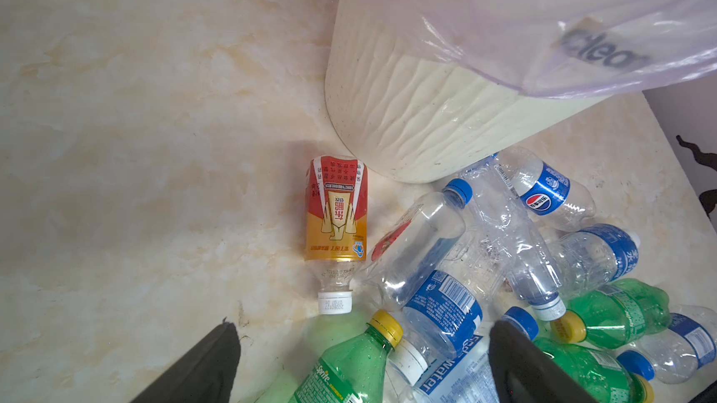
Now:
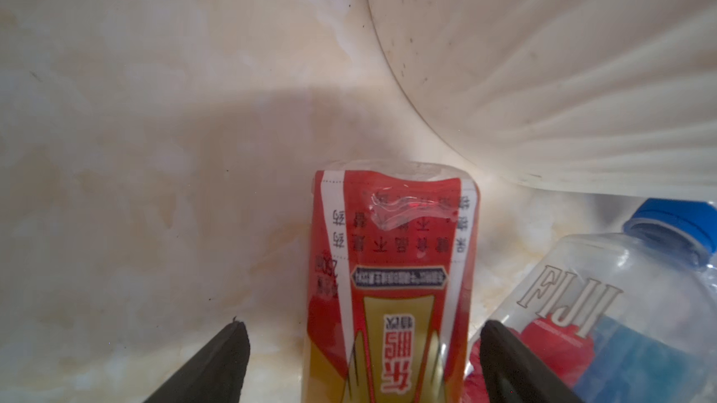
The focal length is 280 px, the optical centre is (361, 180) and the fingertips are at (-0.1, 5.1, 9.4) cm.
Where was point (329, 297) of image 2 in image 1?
[316, 195]
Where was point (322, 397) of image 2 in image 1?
[314, 228]
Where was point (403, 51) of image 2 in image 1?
[340, 125]
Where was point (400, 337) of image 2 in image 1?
[340, 204]
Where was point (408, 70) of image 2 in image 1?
[342, 132]
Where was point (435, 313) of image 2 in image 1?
[350, 198]
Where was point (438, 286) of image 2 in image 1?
[351, 190]
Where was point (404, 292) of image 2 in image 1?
[341, 191]
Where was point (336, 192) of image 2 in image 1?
[318, 163]
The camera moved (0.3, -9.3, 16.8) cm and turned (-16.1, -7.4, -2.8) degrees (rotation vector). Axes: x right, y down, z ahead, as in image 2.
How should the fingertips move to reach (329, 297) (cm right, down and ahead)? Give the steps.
Same point in image 1: (316, 195)
Lens distortion: small
Without the rotation = (316, 195) rotated by (16.1, 7.4, 2.8) degrees = (353, 114)
Parallax in y = 114 - 297 = -183 px
Pixels from centre = 114 - 180 = -66 px
Depth = (focal length · move down - pixels from centre · move ahead) / parallax = (280 · (-9.3) - (-66) · 16.8) / (-183) = (-2604 - (-1108.8)) / (-183) = -1495.2 / (-183) = 8.2 cm
Right of the camera ≈ -0.9 cm
Down from the camera ≈ 3.2 cm
From the fingertips = (right, down, depth) - fingertips = (-0.9, 3.2, 8.2) - (-0.1, 5.1, 9.4) = (-0.8, -1.9, -1.2) cm
If I closed now, would that point be between the fingertips? no
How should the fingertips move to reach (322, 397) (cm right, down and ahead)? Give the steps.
Same point in image 1: (314, 228)
Lens distortion: small
Without the rotation = (314, 228) rotated by (16.1, 7.4, 2.8) degrees = (351, 147)
Parallax in y = 147 - 397 = -250 px
Pixels from centre = 147 - 180 = -33 px
Depth = (focal length · move down - pixels from centre · move ahead) / parallax = (280 · (-9.3) - (-33) · 16.8) / (-250) = (-2604 - (-554.4)) / (-250) = -2049.6 / (-250) = 8.2 cm
Right of the camera ≈ -1.1 cm
Down from the camera ≈ 6.0 cm
From the fingertips = (right, down, depth) - fingertips = (-1.1, 6.0, 8.2) - (-0.1, 5.1, 9.4) = (-1.0, 0.9, -1.2) cm
If I closed now, would that point be between the fingertips? yes
